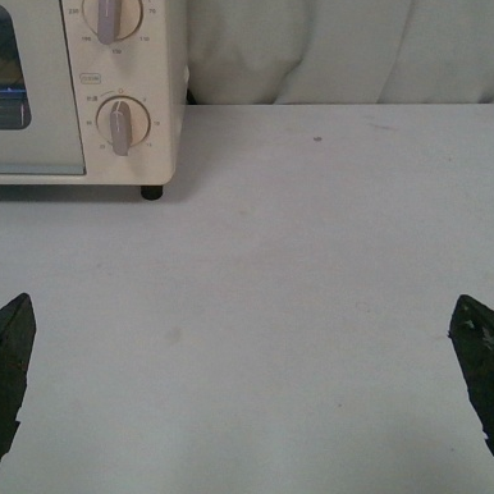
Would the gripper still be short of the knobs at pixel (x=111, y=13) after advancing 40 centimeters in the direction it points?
no
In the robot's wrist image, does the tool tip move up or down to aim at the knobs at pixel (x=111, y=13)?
up
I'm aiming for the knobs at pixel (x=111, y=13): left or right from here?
left
